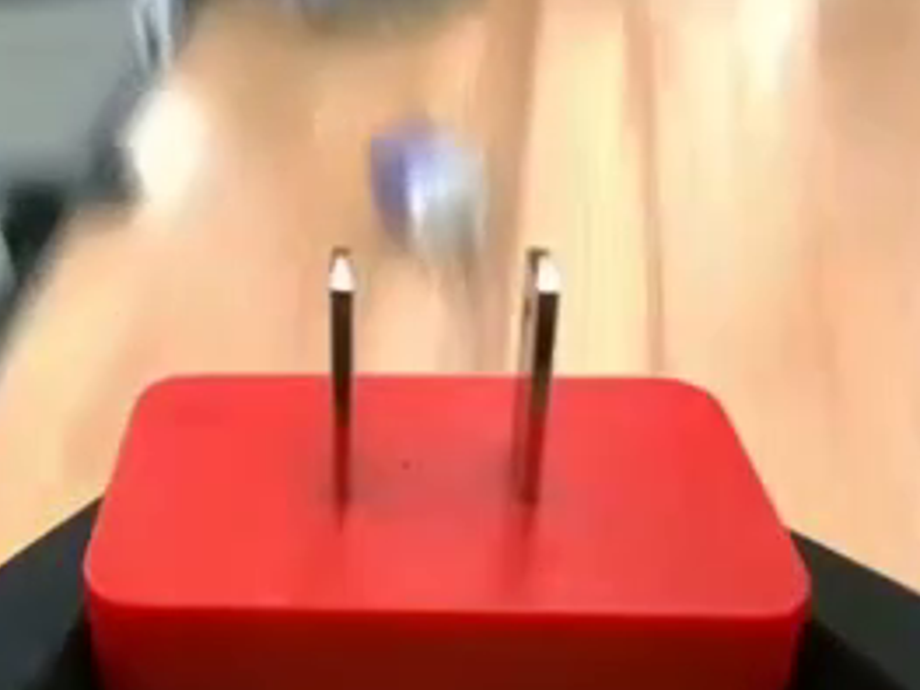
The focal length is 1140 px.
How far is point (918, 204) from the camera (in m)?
0.360
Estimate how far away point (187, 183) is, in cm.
47.0
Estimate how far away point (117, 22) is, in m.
0.631
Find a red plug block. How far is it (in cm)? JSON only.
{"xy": [446, 534], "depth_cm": 7.6}
